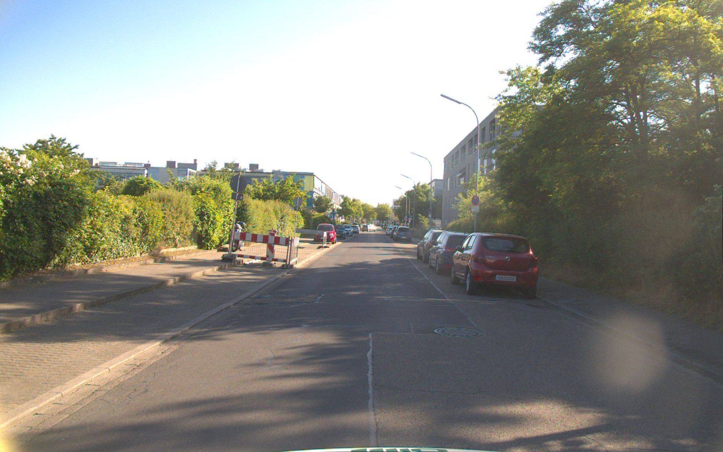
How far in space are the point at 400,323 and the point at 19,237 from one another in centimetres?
733

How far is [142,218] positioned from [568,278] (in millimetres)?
12783

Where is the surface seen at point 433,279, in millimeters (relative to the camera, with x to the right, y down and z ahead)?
(2053, 1696, 18966)

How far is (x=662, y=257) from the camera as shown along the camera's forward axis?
12784 mm

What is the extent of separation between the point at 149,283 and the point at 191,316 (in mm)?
3417

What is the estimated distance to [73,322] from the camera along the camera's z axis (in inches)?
359

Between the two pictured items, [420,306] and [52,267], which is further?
[52,267]

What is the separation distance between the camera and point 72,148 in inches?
2060

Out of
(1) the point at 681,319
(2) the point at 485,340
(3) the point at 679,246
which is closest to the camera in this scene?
(2) the point at 485,340

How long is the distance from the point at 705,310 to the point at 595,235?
602 centimetres

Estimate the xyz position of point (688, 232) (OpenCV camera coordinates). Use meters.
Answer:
(6.65, 0.19, 12.60)

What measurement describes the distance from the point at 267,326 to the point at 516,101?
20.0 meters

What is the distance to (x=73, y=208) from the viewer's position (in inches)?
509

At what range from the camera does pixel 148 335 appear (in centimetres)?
855

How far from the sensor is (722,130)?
13777 mm

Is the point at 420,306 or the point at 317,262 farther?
the point at 317,262

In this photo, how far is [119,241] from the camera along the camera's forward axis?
1670 cm

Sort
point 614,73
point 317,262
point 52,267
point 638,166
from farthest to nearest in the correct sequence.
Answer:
1. point 317,262
2. point 614,73
3. point 638,166
4. point 52,267

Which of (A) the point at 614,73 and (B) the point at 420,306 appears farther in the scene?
(A) the point at 614,73

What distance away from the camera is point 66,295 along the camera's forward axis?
35.2 feet

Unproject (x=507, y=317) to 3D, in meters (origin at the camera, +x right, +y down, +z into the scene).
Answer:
(2.59, 1.68, 11.27)

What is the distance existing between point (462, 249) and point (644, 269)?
500 cm

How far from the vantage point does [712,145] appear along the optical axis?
13.8 meters
